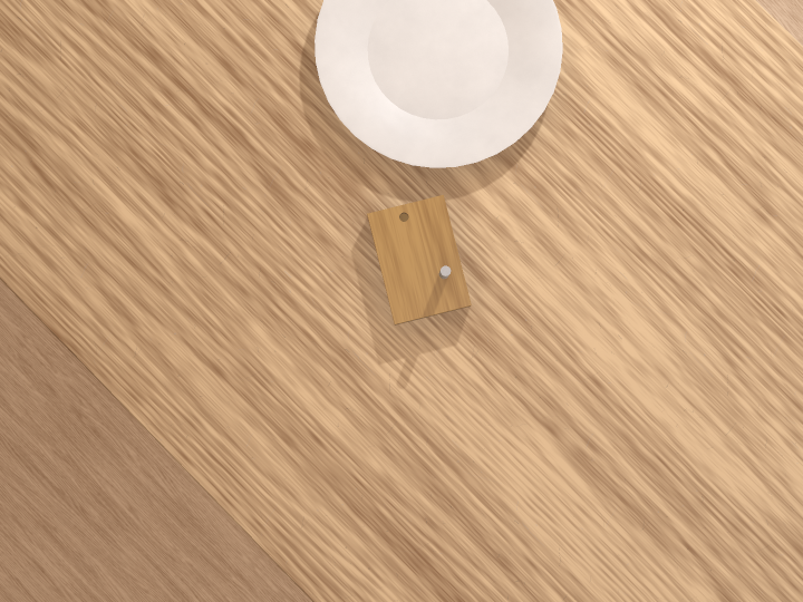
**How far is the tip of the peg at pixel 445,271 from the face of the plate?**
about 3.6 cm

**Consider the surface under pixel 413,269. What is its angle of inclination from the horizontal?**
about 0 degrees

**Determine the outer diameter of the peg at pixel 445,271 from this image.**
about 1.1 cm

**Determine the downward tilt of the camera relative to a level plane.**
about 87 degrees

